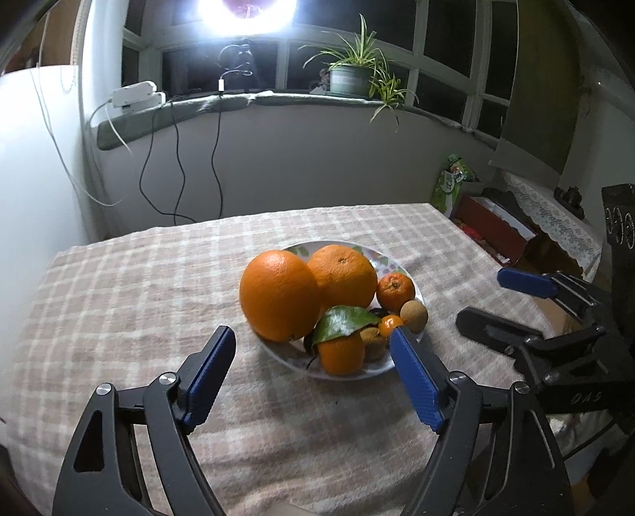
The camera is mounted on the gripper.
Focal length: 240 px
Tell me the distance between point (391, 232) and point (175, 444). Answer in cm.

About 40.2 cm.

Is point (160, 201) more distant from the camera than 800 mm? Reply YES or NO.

NO.

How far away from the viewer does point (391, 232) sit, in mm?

About 395 mm.

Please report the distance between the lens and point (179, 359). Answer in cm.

About 19.5 cm.

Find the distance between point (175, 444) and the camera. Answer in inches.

About 1.8 in.

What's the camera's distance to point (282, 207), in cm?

About 72.1 cm.

